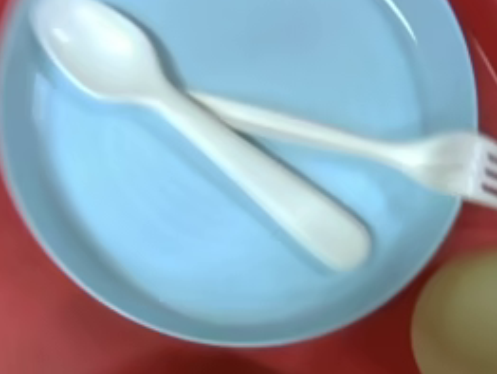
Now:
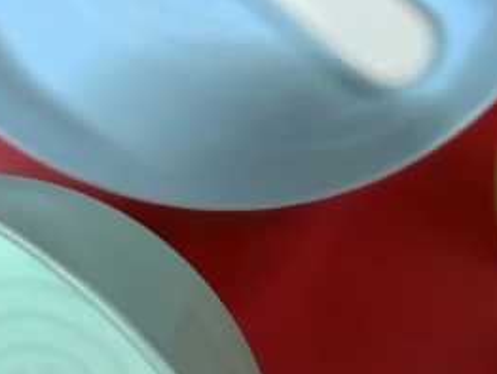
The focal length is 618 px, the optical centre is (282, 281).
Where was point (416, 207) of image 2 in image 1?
[359, 349]
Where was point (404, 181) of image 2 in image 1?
[351, 330]
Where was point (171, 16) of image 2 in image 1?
[202, 218]
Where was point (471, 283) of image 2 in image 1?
out of view
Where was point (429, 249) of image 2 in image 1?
out of view
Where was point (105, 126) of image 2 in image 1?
[152, 286]
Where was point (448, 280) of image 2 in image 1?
out of view
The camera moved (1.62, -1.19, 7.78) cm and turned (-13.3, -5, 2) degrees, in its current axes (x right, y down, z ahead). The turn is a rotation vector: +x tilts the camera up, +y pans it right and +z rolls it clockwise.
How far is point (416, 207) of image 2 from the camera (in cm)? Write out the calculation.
In image 1: (359, 349)
Lens distortion: small
Without the rotation = (359, 349) rotated by (13.3, 5, -2) degrees = (415, 201)
Parallax in y = 201 - 207 = -6 px, too small to triangulate
Depth by eye ≈ 17.7 cm
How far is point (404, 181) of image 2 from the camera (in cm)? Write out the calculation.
In image 1: (351, 330)
Lens distortion: small
Without the rotation = (351, 330) rotated by (13.3, 5, -2) degrees = (407, 182)
Parallax in x = 407 - 404 = 3 px, too small to triangulate
Depth by eye ≈ 17.5 cm
